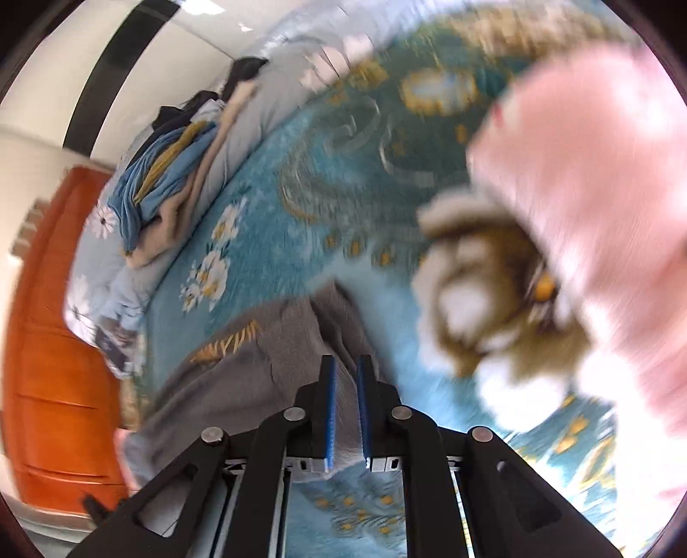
Guess how far the surface at (x=389, y=216) is from the lens. Roughly is fine. Tell me briefly.
Answer:
18 centimetres from the camera.
What's the z-distance of the surface at (x=464, y=467) from the camera? Roughly is fine. Tell me briefly.
Answer:
Roughly 6 centimetres from the viewpoint.
I'm wondering how far the surface at (x=464, y=467) is from the surface at (x=389, y=216). Roughly is fine. Tell me briefly.
Answer:
approx 16 centimetres
